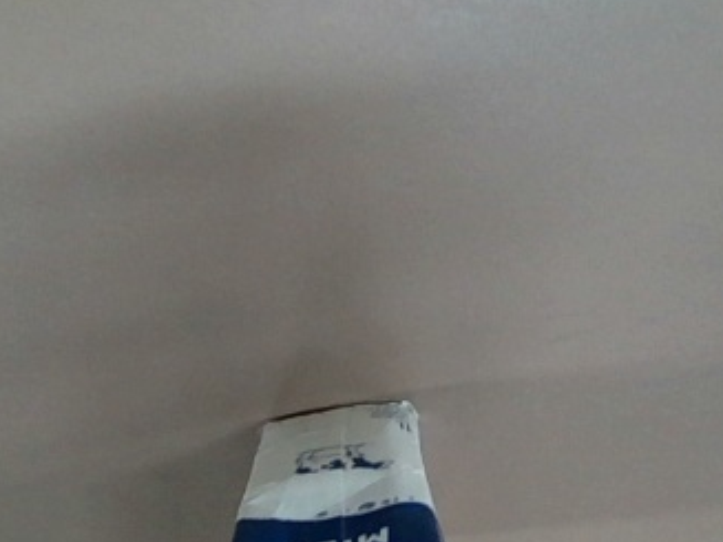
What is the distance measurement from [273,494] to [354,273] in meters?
0.11

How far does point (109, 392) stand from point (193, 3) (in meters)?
0.18

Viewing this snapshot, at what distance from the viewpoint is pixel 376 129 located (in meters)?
0.37

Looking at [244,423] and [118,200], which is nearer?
[118,200]

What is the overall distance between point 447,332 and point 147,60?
0.578ft

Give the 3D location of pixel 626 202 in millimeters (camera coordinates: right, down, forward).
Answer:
(115, -29, 378)

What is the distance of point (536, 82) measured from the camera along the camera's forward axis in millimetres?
365

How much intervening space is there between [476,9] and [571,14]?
0.04 m

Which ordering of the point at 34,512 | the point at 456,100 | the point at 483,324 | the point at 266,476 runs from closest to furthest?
the point at 266,476 → the point at 456,100 → the point at 483,324 → the point at 34,512

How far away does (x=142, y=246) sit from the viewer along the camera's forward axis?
38.3cm

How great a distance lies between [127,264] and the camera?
1.265 feet

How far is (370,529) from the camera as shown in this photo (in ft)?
0.93

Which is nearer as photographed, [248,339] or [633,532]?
[248,339]

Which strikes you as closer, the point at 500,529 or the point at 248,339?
the point at 248,339

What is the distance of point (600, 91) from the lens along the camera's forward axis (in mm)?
366

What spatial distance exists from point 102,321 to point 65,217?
0.05 m

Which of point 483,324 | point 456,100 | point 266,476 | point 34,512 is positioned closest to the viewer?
point 266,476

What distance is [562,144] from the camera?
372 mm

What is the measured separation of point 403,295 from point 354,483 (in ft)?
0.34

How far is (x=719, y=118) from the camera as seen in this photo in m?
0.37

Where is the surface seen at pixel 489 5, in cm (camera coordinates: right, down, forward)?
(5.2, -10.7, 35.7)

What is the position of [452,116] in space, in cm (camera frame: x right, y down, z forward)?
(3.8, -6.5, 36.9)

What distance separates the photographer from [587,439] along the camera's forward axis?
40.8cm
